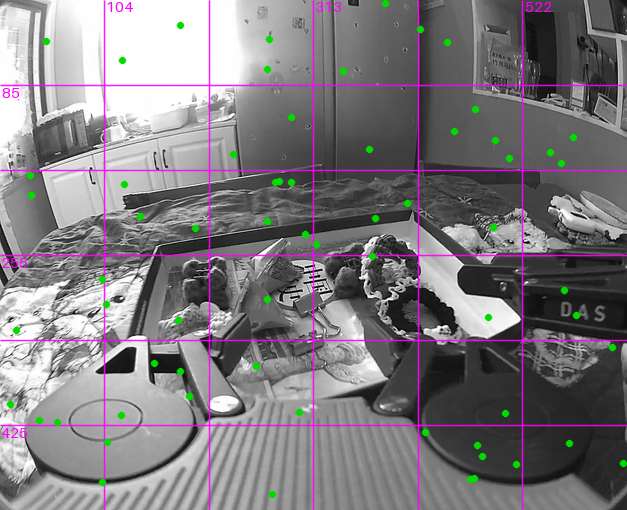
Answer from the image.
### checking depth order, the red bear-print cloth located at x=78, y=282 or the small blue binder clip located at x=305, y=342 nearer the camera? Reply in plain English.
The small blue binder clip is in front.

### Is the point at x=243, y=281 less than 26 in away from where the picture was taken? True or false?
True.

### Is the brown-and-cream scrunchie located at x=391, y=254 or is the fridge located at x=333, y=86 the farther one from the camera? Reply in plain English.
The fridge, it's more distant.

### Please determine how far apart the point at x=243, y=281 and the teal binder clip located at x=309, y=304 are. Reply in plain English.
Roughly 3 in in a straight line.

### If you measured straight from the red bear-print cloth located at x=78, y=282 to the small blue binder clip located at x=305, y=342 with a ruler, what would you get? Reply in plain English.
It comes to 12 in.

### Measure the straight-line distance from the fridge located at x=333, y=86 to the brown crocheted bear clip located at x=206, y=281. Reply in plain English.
About 48 in, straight-line.

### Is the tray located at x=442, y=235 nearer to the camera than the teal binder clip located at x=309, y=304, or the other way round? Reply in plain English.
The teal binder clip.

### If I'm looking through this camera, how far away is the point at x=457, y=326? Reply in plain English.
8 in.

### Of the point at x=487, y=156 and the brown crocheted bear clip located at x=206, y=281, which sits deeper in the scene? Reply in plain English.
The point at x=487, y=156 is further.

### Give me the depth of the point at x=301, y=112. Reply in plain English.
Roughly 48 in from the viewpoint.

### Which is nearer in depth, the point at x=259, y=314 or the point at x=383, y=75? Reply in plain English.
The point at x=259, y=314 is closer to the camera.

